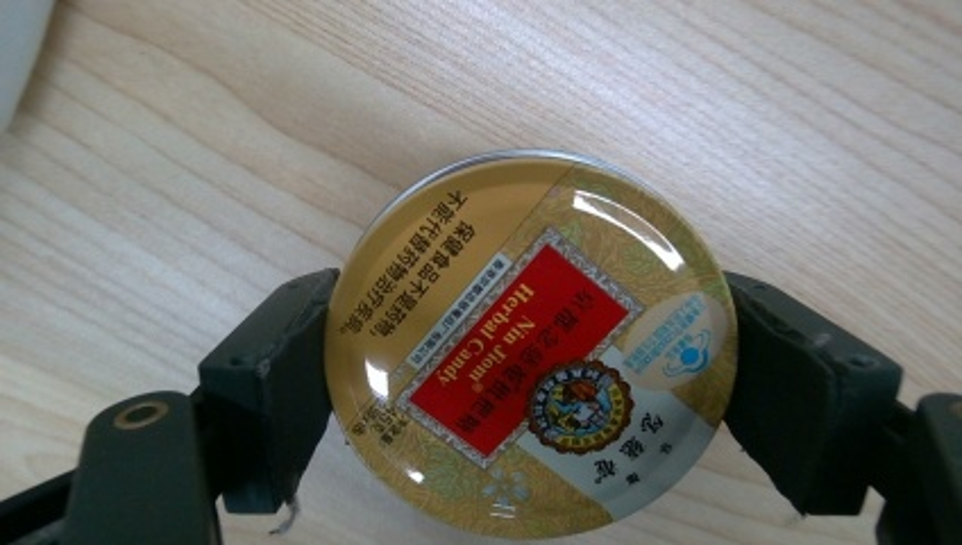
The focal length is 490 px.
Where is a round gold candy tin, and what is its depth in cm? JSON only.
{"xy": [529, 357], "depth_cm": 7.9}
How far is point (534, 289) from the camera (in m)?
0.077
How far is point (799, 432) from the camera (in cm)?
7.1
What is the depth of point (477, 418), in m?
0.081
